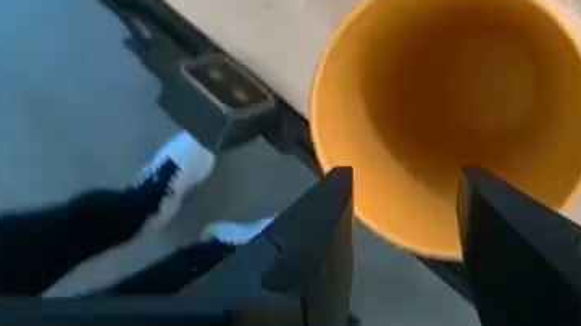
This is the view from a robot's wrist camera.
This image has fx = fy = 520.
forward gap from fingertips along the approach axis to the yellow-orange cup at 454,86	0.16 m.
end effector lateral offset to the yellow-orange cup at 454,86	Right: 0.04 m.
